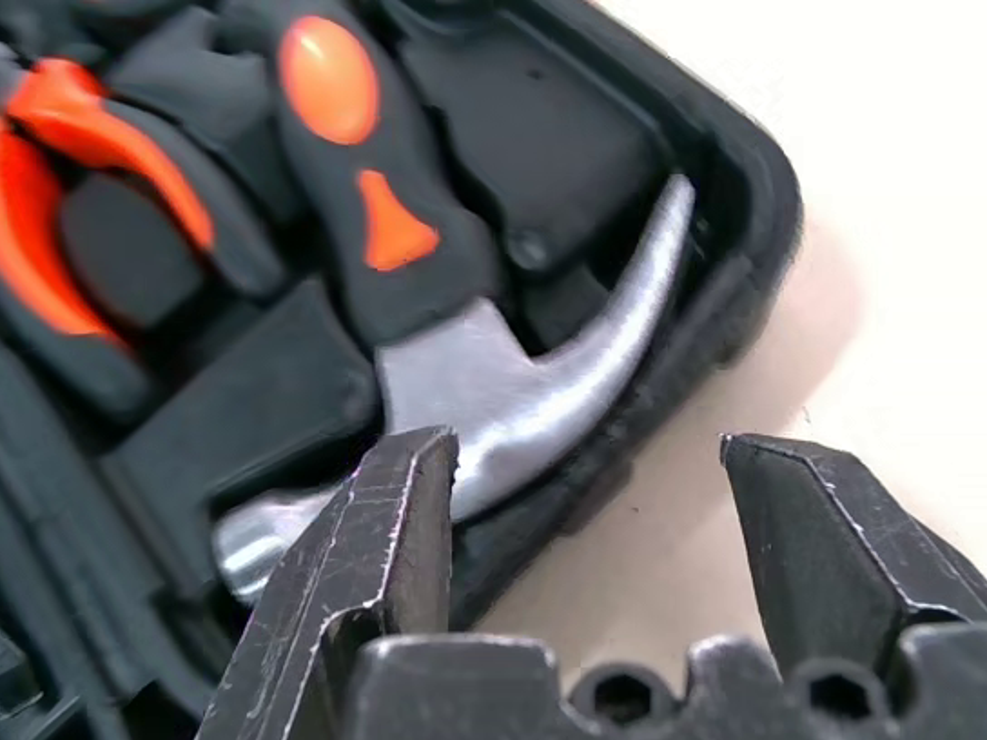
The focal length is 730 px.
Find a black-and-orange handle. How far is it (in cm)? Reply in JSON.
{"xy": [416, 254], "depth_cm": 14.1}
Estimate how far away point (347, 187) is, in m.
0.149
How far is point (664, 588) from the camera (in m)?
0.130
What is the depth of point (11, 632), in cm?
12.9
